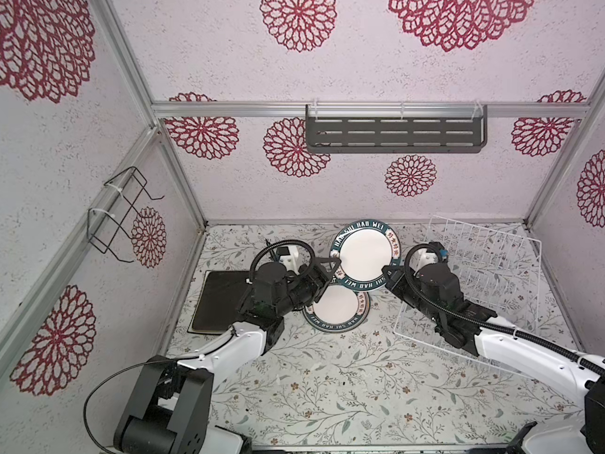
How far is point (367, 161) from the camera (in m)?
1.10
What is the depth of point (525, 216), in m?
1.26
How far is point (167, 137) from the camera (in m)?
1.00
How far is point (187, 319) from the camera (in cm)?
98.8
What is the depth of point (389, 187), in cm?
118.8
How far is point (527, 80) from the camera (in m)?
0.90
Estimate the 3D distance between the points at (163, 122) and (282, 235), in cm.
47.7
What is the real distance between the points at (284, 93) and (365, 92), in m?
0.21
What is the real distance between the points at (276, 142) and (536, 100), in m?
0.74
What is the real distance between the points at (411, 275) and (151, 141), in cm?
75.7
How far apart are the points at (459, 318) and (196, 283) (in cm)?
82.1
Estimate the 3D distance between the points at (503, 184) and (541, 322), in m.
0.47
